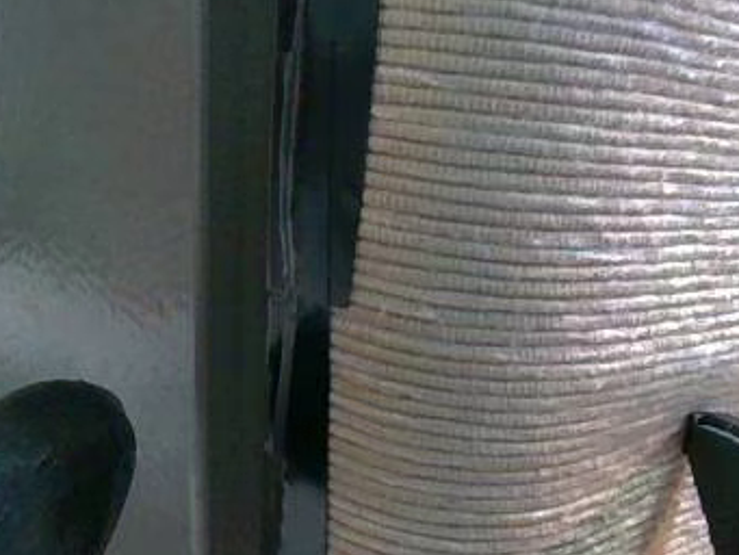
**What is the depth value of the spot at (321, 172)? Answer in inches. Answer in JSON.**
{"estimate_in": 3.3}

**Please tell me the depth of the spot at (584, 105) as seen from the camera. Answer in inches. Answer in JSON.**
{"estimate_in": 3.2}

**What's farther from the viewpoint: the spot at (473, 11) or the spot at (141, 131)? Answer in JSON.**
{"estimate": "spot at (141, 131)"}

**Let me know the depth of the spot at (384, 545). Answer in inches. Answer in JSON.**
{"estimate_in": 3.6}

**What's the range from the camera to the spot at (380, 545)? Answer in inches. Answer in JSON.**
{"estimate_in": 3.6}

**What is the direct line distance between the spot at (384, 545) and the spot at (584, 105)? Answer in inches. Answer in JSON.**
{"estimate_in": 1.9}

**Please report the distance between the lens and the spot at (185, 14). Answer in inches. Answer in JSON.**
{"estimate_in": 3.7}

